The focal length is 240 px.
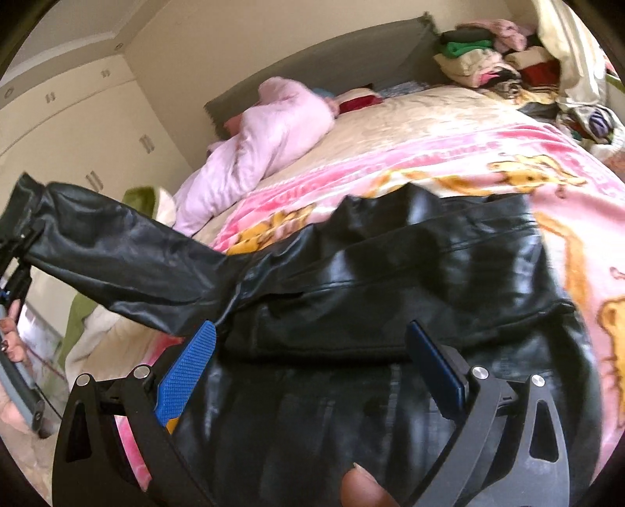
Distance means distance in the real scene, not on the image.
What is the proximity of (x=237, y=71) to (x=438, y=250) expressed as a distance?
7.929 feet

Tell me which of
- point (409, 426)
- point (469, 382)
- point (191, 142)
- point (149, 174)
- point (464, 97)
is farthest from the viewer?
point (191, 142)

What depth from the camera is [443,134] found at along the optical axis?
57.5cm

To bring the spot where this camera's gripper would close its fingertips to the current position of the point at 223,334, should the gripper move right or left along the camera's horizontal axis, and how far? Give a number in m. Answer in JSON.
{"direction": "left", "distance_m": 0.129}

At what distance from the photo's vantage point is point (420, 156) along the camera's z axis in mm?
495

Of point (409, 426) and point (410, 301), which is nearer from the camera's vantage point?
point (409, 426)

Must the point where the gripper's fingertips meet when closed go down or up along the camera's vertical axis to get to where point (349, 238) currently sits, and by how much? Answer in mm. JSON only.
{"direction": "up", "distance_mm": 63}

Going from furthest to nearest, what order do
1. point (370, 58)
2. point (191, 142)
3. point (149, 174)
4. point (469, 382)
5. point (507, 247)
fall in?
point (191, 142), point (149, 174), point (370, 58), point (507, 247), point (469, 382)

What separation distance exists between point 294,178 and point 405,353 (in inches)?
25.93

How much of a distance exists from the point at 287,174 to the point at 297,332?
716 millimetres

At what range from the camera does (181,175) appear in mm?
2470

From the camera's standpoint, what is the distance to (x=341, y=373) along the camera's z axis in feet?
0.740

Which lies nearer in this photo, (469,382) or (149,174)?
(469,382)

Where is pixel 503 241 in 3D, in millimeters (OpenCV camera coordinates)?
(221, -16, 210)

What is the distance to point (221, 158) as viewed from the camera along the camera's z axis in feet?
2.989

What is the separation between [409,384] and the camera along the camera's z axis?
18.5 cm

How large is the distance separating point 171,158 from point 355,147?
2500mm

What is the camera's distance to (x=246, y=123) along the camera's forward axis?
890 millimetres

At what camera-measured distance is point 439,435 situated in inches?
5.23

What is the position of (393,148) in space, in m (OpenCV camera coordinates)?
(0.233, -0.303, 0.604)

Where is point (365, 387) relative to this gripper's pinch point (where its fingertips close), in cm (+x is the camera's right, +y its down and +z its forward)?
(5.2, 9.0, 7.2)

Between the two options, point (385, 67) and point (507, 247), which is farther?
point (385, 67)

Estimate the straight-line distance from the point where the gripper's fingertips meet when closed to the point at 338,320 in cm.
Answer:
14.3

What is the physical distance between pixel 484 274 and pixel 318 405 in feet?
0.719

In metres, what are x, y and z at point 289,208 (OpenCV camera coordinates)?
(-0.052, -0.115, 0.570)

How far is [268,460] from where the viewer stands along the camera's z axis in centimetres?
16.6

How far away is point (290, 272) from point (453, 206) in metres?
0.277
